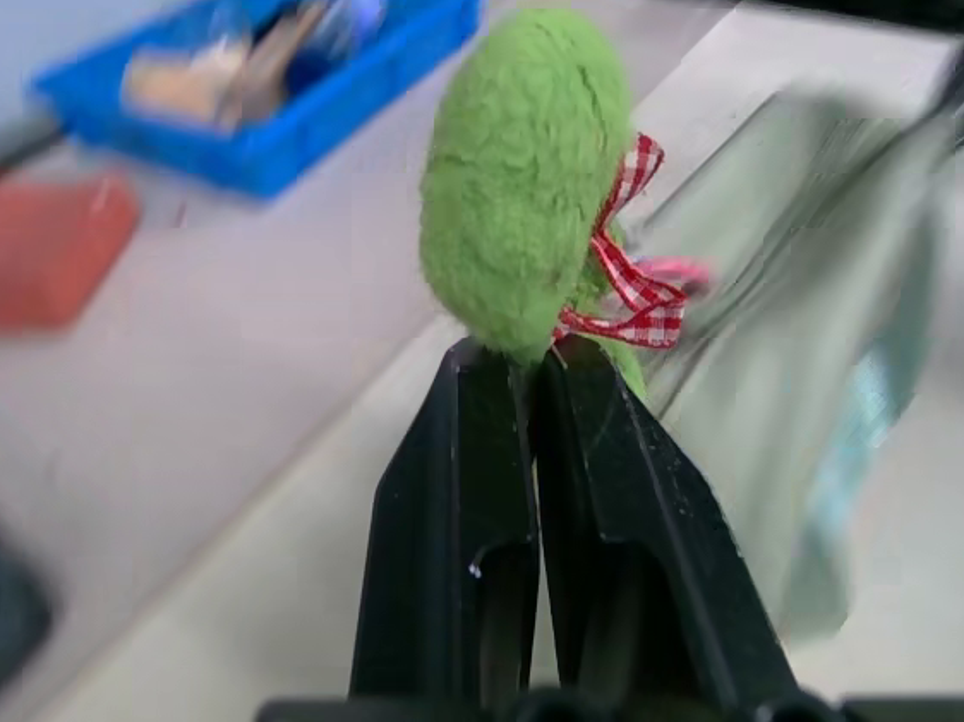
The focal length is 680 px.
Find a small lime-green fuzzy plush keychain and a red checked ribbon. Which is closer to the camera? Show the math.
Small lime-green fuzzy plush keychain: pixel (536, 163), depth ~ 7.4 cm
Red checked ribbon: pixel (645, 300), depth ~ 11.5 cm
Depths: 7.4 < 11.5
Closer: small lime-green fuzzy plush keychain
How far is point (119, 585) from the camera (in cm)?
28.8
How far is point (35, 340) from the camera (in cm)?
40.4
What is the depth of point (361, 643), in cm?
6.0
